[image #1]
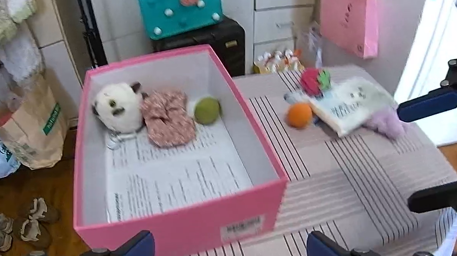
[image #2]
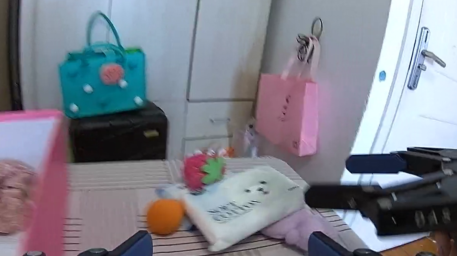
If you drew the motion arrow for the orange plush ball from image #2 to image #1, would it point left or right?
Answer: right
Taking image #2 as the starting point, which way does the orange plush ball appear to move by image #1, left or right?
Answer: right
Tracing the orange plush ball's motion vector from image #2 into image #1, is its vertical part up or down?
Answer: up
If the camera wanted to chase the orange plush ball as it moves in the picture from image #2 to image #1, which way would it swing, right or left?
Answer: right
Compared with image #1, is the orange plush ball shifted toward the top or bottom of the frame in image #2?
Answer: bottom
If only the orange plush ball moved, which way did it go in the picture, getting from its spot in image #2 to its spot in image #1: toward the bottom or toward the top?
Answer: toward the top
